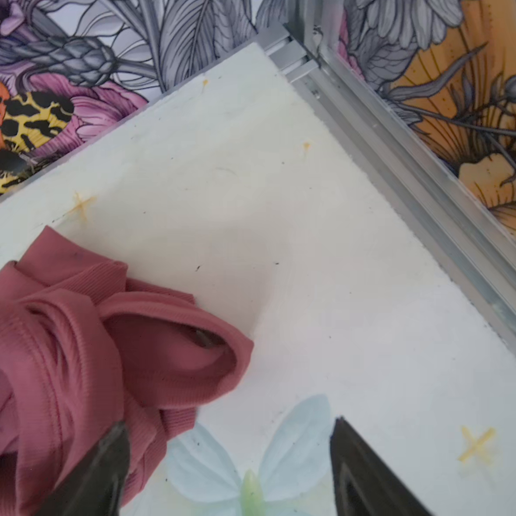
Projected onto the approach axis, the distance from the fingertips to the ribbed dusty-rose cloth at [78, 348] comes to 0.04 m.
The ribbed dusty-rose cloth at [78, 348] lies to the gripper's left.
